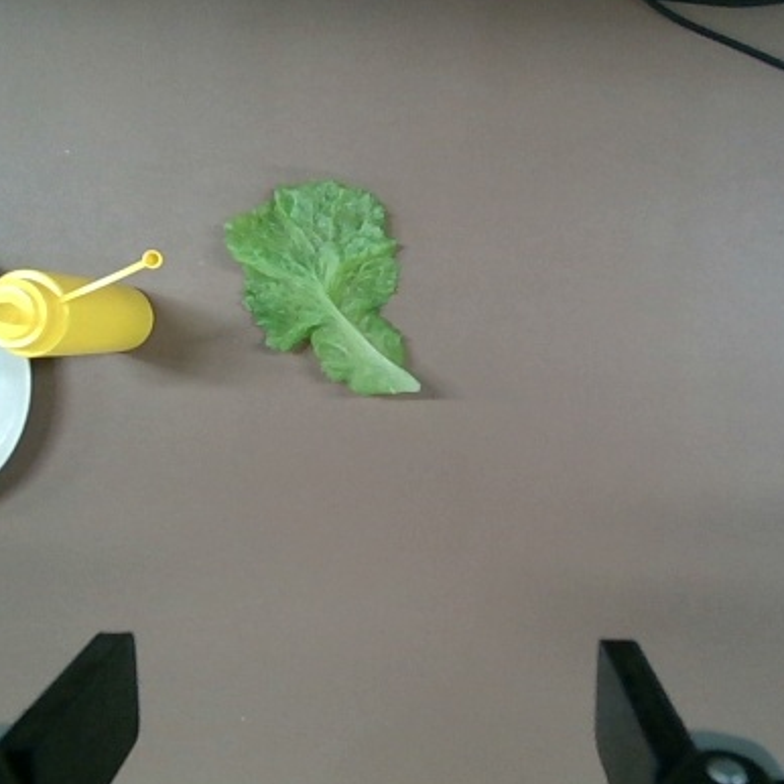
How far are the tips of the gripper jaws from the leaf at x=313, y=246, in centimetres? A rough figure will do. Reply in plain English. The Euclidean distance from the gripper fingertips to the leaf at x=313, y=246 is 41 centimetres.
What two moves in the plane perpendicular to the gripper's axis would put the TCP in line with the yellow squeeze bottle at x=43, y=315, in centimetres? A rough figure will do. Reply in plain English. To center the yellow squeeze bottle at x=43, y=315 on the tool axis, the gripper moves 19 centimetres left and 6 centimetres up.
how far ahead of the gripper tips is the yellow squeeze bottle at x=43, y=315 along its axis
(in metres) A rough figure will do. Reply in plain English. Only counting the approach direction, the yellow squeeze bottle at x=43, y=315 is forward of the fingertip plane by 0.26 metres.
